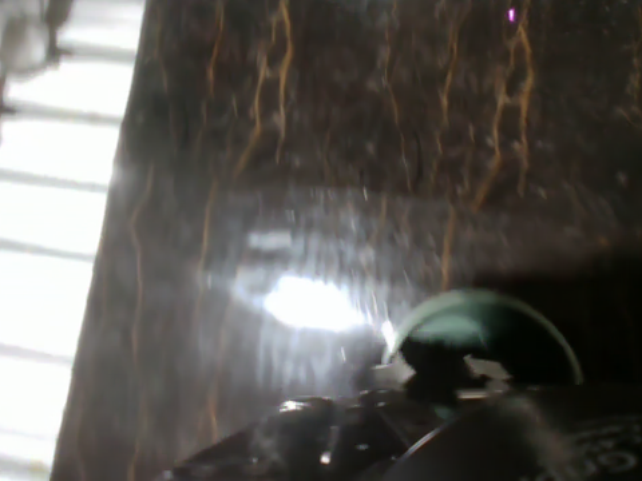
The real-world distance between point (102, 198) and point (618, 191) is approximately thirty-one centimetres.
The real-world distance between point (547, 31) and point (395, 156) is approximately twelve centimetres.
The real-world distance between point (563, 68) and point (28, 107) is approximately thirty-four centimetres.
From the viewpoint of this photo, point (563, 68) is thirty-six centimetres away.
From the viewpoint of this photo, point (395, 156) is thirty-seven centimetres away.
